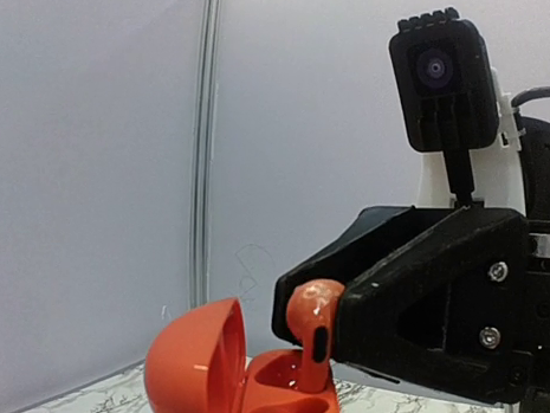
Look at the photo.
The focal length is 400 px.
[INFO] the surface at 252,328 or the surface at 474,307 in front: The surface at 474,307
[INFO] distance the surface at 389,167 to the surface at 331,55: 26.9 cm
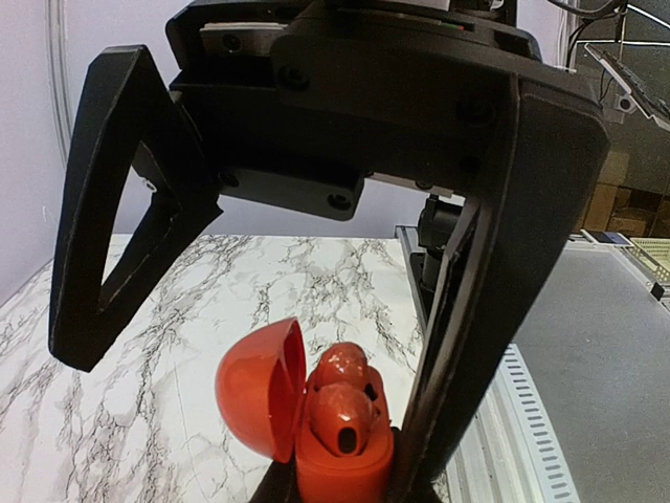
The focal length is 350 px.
[INFO] the surface at 134,205 or the surface at 117,344 in front: The surface at 117,344
[INFO] distance the surface at 534,42 to the surface at 117,344: 49.5 cm
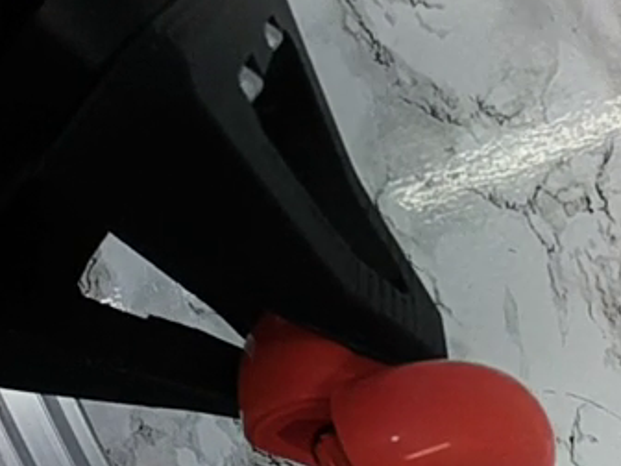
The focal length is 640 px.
[INFO] the surface at 235,143 or the surface at 570,43 in front: The surface at 235,143
[INFO] distance the surface at 407,413 to the surface at 146,444: 21.5 cm
